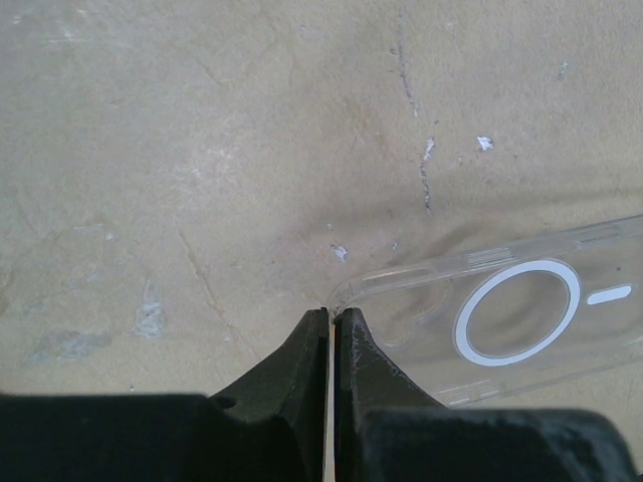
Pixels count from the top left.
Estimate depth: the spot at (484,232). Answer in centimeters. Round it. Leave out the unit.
17

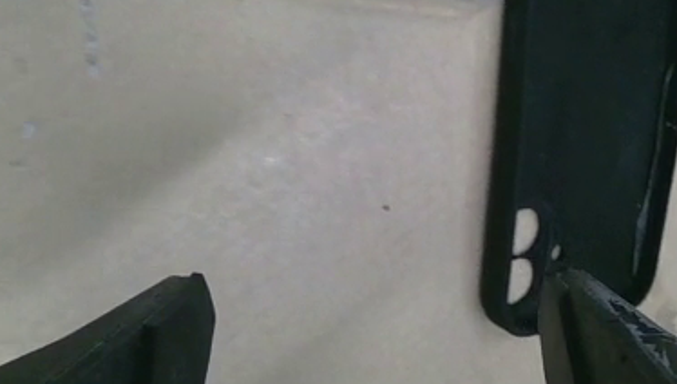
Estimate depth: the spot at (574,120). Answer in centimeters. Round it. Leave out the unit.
25

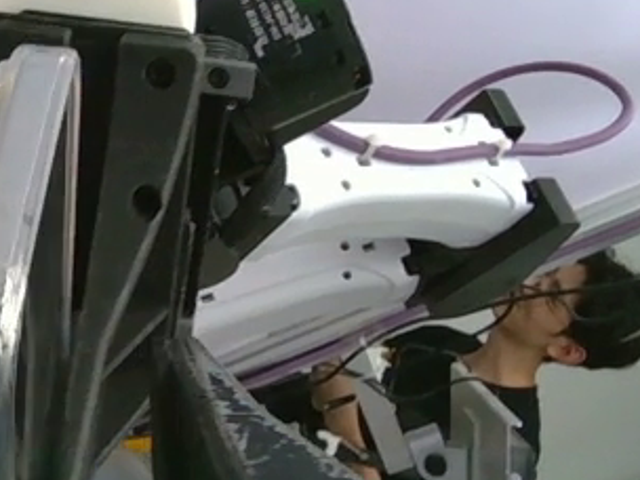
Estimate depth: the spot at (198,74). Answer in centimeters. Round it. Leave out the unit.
23

